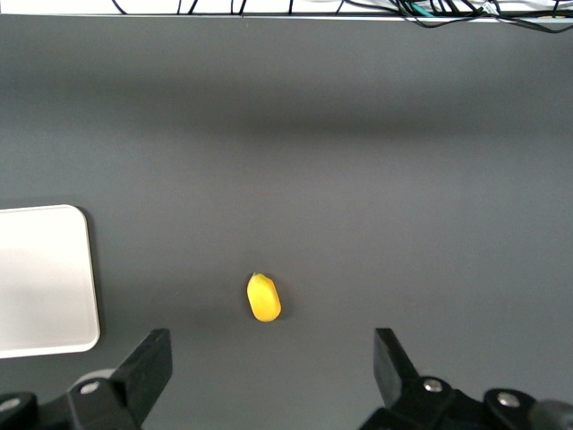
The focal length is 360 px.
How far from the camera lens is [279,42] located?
23.00 inches

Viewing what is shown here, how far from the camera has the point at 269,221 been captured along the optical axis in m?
0.606

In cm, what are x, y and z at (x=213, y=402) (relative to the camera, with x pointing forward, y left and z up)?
(64.4, 14.1, -34.3)

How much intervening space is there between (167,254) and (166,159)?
16.2cm

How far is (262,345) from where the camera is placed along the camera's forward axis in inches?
24.78

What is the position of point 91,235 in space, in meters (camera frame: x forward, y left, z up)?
(0.611, 0.342, -0.039)

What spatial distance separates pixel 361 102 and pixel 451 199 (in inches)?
8.77

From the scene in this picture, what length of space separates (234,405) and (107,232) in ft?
1.244

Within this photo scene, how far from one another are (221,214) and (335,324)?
0.276 metres

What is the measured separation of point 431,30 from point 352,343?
0.542 metres

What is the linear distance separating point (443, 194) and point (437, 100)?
15.6cm

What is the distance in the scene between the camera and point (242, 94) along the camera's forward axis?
589 mm

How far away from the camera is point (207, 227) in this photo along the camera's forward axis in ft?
1.992

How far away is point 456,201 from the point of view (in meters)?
0.601

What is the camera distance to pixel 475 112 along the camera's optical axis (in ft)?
1.938

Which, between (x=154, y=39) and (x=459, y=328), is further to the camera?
(x=459, y=328)

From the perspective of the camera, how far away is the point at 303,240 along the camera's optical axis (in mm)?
609

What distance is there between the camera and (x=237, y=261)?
61.3 cm

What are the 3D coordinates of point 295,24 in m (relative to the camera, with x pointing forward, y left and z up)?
(0.582, -0.006, 0.306)
